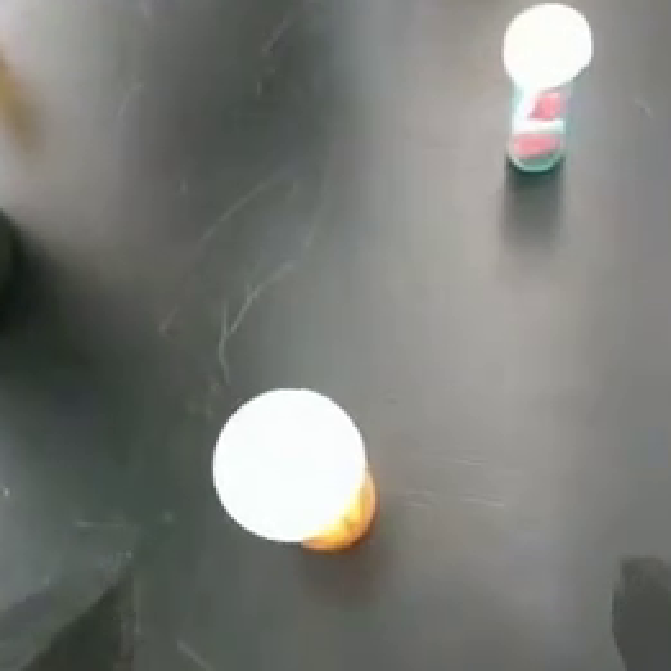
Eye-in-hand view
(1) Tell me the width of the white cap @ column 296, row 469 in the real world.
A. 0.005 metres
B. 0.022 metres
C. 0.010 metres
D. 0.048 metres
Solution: D
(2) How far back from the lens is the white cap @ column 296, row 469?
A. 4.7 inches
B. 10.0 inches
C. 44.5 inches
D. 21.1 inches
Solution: B
